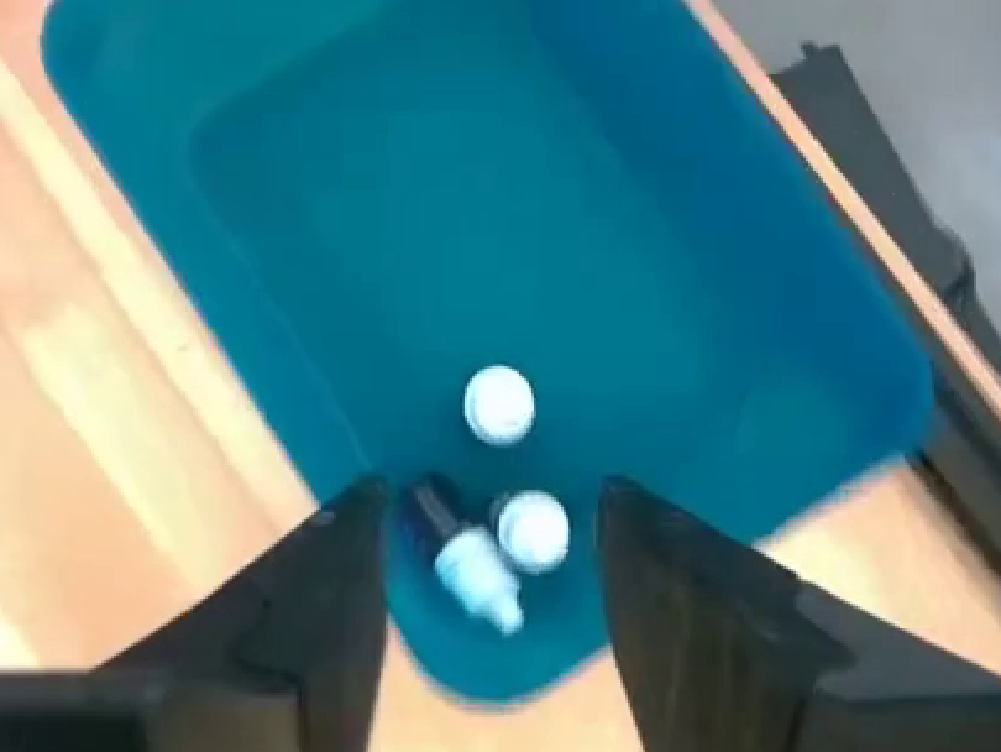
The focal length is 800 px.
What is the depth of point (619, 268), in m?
0.232
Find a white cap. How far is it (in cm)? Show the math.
Position in the image: (500, 399)
Opposite edges: (499, 367), (499, 444)
Size in the image = 444 − 367 = 77 px
Actual size ≈ 2.0 cm
Depth = focal length × actual size ÷ size in the image = 800 × 2.0 ÷ 77 = 20.8 cm
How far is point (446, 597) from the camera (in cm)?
20.5
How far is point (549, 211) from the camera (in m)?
0.233
